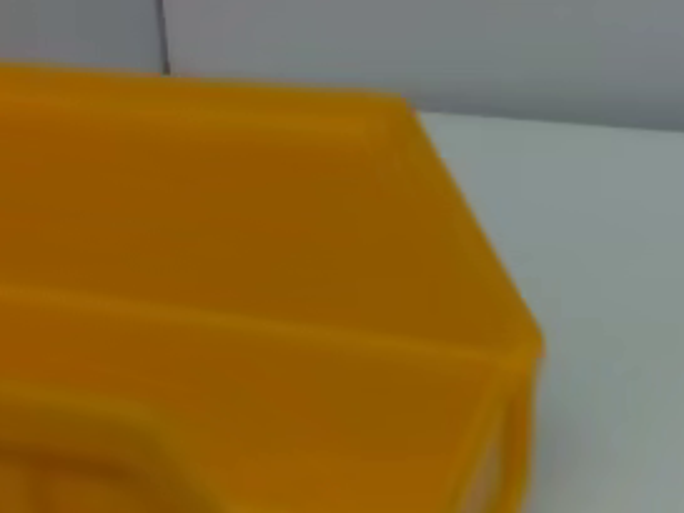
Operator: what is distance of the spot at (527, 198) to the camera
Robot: Estimated at 585 millimetres.
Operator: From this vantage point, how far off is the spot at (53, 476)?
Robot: Looks like 255 millimetres.
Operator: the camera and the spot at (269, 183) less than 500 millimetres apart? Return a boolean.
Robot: true
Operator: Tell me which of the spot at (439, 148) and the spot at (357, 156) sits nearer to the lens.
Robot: The nearer one is the spot at (357, 156).
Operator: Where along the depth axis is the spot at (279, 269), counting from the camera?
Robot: 375 millimetres from the camera.
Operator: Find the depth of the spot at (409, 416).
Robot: About 377 millimetres from the camera.
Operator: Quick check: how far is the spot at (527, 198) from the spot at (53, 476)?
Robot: Looks like 356 millimetres.
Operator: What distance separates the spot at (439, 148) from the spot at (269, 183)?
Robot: They're about 277 millimetres apart.
